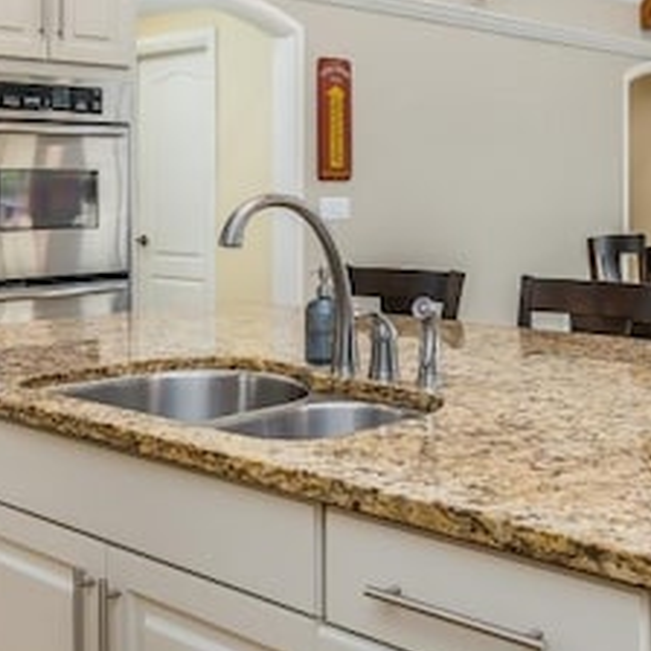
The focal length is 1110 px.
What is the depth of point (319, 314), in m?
2.188
